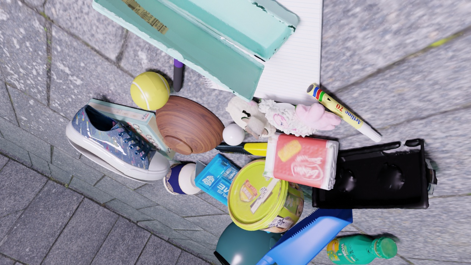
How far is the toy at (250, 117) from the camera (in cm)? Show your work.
Edge pixels: (234, 96), (264, 137)
True size across the view ≈ 7.9 cm
Size in the image = √((264 − 234)² + (137 − 96)²) = 51 px
Focal length ≈ 340 px
Depth = focal length × true size ÷ size in the image = 340 × 7.9 ÷ 51 = 52.7 cm
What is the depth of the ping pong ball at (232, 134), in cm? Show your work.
Edge pixels: (233, 123), (233, 146)
True size across the view ≈ 4.1 cm
Size in the image = 146 − 123 = 23 px
Depth = focal length × true size ÷ size in the image = 340 × 4.1 ÷ 23 = 60.6 cm
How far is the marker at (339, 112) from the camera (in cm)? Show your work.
Edge pixels: (308, 86), (379, 141)
True size across the view ≈ 11.9 cm
Size in the image = √((379 − 308)² + (141 − 86)²) = 90 px
Depth = focal length × true size ÷ size in the image = 340 × 11.9 ÷ 90 = 45.0 cm
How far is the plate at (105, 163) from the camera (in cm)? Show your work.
Edge pixels: (68, 140), (152, 183)
True size across the view ≈ 22.8 cm
Size in the image = √((152 − 68)² + (183 − 140)²) = 94 px
Depth = focal length × true size ÷ size in the image = 340 × 22.8 ÷ 94 = 82.5 cm
